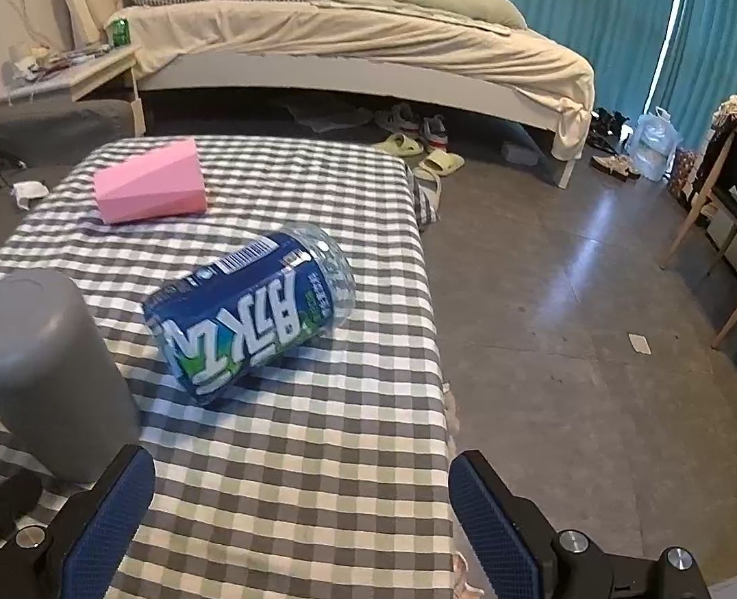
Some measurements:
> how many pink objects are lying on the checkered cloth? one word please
one
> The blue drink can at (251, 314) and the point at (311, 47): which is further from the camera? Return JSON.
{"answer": "point at (311, 47)"}
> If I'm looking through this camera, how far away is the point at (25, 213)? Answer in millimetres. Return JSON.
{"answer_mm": 652}
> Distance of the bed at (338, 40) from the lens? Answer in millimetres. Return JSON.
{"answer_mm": 1350}
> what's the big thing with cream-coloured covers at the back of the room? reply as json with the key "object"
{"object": "bed"}
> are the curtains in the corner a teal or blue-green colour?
yes, they're teal
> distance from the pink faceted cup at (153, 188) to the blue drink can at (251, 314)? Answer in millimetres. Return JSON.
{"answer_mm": 192}
